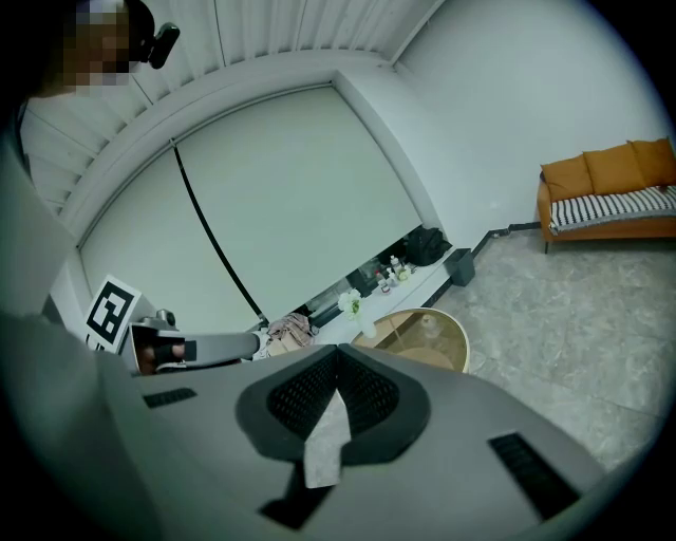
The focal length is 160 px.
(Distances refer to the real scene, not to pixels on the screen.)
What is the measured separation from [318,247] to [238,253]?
0.621 m

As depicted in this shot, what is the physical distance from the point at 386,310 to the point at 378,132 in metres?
1.685

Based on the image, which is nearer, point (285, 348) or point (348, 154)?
point (285, 348)

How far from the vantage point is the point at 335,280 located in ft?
4.280

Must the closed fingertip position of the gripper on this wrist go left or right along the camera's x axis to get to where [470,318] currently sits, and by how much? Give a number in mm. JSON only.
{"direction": "right", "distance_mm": 1017}

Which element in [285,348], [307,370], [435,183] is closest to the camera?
[307,370]

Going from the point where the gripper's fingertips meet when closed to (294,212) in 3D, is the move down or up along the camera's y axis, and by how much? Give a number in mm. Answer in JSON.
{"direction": "up", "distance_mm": 489}

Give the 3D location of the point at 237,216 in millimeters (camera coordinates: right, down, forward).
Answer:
(-768, -402, 1074)

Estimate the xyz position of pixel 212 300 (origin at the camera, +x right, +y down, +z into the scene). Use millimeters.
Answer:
(-959, 247, 1036)

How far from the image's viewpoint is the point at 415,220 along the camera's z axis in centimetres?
150.6

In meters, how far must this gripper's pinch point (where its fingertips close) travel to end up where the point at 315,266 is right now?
1.161

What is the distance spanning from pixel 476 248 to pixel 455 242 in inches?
18.84

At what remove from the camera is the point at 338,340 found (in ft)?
3.578

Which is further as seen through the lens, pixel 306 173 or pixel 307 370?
pixel 306 173

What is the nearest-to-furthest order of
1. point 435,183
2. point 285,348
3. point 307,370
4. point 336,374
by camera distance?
1. point 307,370
2. point 336,374
3. point 285,348
4. point 435,183

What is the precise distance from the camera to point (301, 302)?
1237 mm

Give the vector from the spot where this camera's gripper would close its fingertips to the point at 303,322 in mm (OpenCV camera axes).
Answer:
(-250, 359, 1058)

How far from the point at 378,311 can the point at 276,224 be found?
40.83 inches

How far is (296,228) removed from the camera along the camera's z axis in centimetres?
120.2

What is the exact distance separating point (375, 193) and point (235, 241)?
4.129ft

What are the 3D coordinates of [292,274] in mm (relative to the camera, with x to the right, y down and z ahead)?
(-352, 44, 1207)

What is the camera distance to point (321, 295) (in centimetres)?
155.4

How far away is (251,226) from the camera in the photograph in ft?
3.641

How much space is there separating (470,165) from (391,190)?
1293 mm

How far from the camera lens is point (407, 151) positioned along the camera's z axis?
1.230 metres

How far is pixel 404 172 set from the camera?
1365mm

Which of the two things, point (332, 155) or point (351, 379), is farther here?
point (332, 155)
